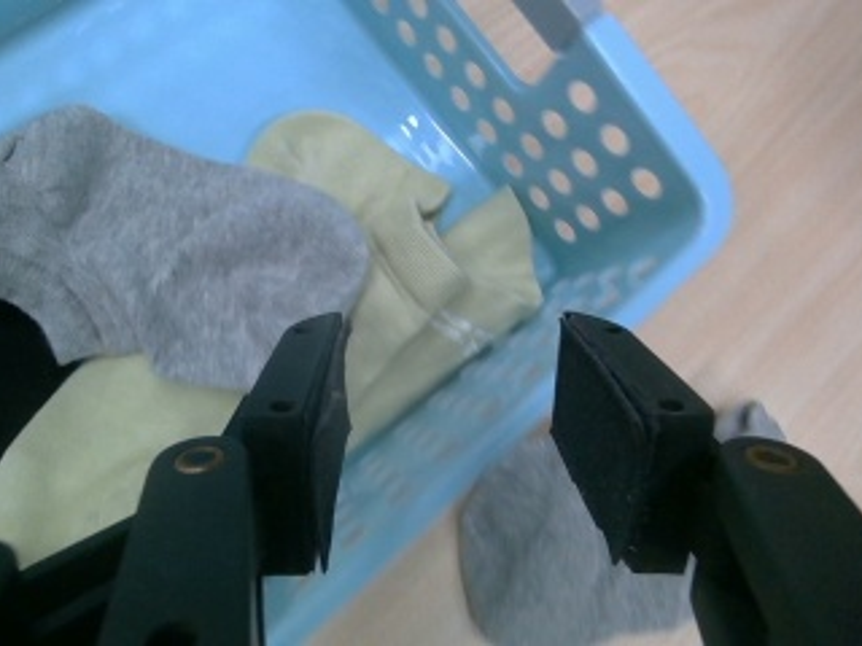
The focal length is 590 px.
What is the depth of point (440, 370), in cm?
19.3
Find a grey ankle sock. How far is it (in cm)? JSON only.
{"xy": [548, 590], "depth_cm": 21.8}
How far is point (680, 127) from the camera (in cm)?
15.2
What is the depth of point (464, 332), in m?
0.19
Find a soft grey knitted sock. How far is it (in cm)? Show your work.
Position in the image: (162, 251)
Edges: (94, 354), (149, 140)
Span in pixels = √((149 − 94)² + (354 − 140)²) = 221 px
Real span ≈ 7.5 cm
Depth = focal length × real span ÷ span in pixels = 590 × 7.5 ÷ 221 = 20.0 cm
